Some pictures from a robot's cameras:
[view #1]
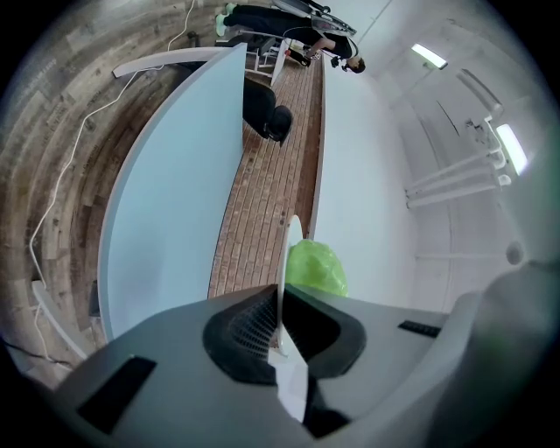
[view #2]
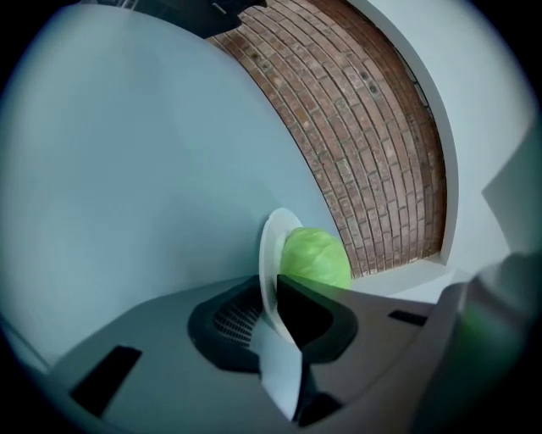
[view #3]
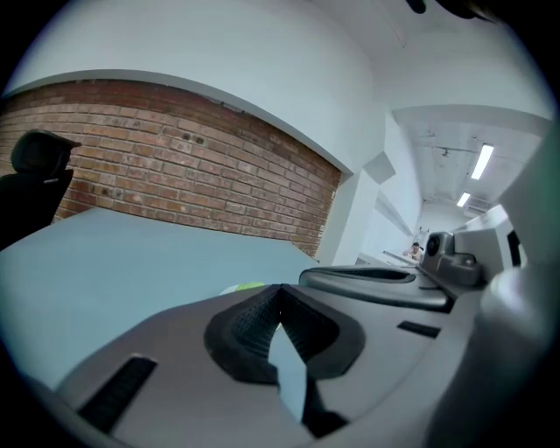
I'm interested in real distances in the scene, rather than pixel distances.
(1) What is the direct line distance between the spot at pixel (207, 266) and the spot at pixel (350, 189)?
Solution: approx. 41.9 in
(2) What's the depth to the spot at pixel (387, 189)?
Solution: approx. 49.9 in
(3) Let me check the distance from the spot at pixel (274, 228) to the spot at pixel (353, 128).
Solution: approx. 38.8 in
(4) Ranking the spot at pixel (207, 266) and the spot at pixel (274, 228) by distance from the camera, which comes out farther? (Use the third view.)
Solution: the spot at pixel (274, 228)
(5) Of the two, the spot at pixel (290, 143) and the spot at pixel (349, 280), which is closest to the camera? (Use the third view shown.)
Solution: the spot at pixel (349, 280)
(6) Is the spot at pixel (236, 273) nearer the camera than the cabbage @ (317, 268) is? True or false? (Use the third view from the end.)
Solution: false
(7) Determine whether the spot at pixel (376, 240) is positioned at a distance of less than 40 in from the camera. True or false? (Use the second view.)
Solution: true
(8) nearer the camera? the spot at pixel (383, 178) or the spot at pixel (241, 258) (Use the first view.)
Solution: the spot at pixel (241, 258)
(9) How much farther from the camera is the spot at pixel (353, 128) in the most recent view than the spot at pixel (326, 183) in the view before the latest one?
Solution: 9.1 in
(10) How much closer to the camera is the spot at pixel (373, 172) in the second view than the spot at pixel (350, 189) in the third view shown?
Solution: 19.1 in
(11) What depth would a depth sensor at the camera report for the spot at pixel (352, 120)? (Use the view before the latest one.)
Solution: approx. 16.3 in
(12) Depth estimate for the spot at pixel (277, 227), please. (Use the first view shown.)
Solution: approx. 39.5 in
